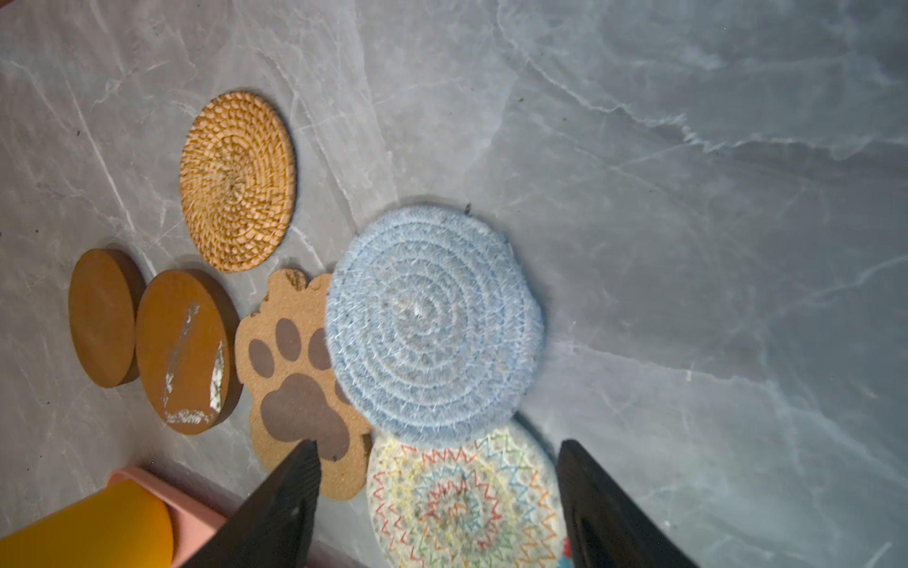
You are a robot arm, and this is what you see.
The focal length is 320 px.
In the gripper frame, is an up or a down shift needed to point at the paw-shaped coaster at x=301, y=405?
down

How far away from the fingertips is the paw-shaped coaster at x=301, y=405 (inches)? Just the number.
5.0

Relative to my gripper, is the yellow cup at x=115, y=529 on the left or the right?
left

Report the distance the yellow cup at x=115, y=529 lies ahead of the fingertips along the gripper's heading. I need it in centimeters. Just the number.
6.2

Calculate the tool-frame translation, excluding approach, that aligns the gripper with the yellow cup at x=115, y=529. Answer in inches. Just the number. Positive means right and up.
(-8.8, -6.2)

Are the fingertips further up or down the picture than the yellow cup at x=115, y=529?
up

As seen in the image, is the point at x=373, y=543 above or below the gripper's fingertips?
below

